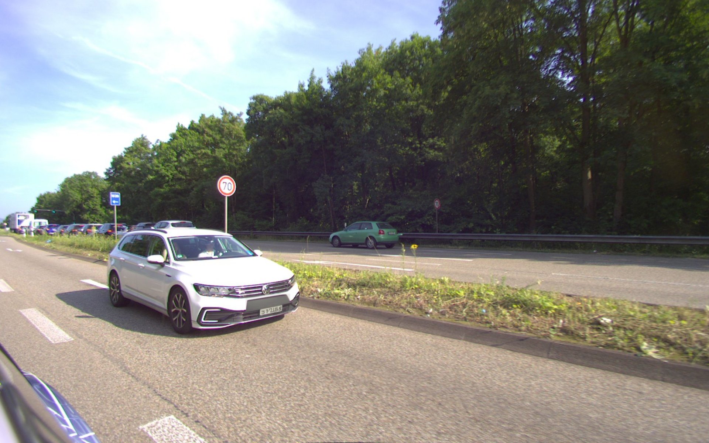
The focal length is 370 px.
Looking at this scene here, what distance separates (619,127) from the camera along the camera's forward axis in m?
17.4

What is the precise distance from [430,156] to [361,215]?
416 inches

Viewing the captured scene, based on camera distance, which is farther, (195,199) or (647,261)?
(195,199)

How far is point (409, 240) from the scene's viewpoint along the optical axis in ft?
58.5

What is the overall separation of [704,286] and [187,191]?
5254cm

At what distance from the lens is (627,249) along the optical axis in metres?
17.1

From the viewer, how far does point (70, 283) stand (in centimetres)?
1015

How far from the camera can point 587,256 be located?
13977 mm

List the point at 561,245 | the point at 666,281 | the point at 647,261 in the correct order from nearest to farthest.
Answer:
the point at 666,281 < the point at 647,261 < the point at 561,245

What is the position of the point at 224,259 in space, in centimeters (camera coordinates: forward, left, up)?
(641, 217, -66)

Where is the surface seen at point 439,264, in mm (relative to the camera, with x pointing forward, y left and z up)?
(11045, -2729, -1293)

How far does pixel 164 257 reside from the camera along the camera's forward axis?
609cm

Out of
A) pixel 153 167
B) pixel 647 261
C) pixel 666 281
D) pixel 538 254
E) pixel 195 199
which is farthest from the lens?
pixel 153 167

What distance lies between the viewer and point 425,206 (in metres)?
24.0

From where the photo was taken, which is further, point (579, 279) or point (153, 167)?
point (153, 167)

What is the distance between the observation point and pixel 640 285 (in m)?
7.02

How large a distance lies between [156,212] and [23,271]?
1825 inches

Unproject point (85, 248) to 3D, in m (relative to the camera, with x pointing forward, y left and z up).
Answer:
(20.99, 15.01, -1.58)

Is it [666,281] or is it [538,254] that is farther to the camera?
[538,254]

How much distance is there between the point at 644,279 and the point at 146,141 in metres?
70.4

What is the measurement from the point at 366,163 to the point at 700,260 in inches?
791

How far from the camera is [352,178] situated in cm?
2566

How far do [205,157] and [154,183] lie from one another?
1322cm
